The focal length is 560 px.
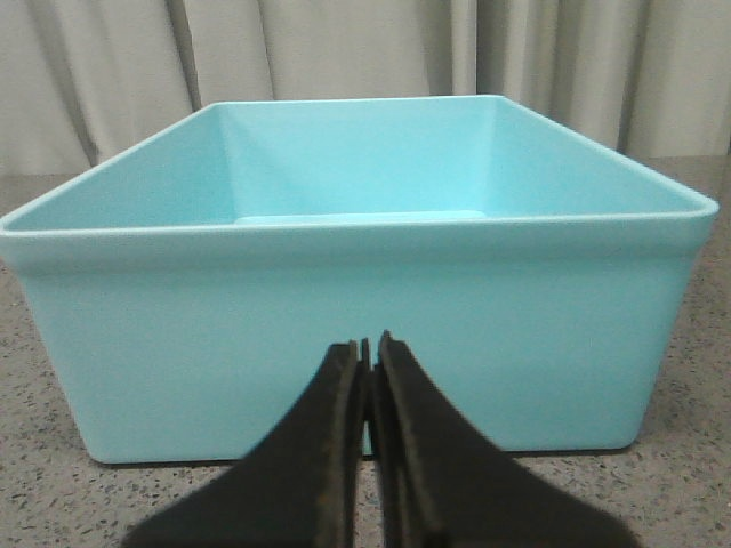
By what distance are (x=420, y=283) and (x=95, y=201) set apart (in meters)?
0.160

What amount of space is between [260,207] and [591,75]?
0.430m

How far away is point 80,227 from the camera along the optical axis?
24.1 cm

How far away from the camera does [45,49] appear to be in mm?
623

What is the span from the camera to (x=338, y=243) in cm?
17.8

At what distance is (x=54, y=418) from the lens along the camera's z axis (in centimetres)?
25.2

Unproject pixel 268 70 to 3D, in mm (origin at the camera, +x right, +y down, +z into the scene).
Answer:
(-112, -205, 646)

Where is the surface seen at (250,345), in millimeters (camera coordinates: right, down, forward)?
(-40, 34, 195)

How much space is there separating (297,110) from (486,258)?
1.051ft

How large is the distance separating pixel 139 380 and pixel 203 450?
0.128ft

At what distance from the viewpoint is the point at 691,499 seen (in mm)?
200

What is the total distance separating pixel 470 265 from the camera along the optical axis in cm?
18.1

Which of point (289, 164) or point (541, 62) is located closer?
point (289, 164)

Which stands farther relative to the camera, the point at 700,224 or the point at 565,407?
the point at 565,407

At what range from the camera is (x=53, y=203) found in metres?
0.222

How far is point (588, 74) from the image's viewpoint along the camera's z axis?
0.665m

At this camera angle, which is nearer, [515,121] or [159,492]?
[159,492]
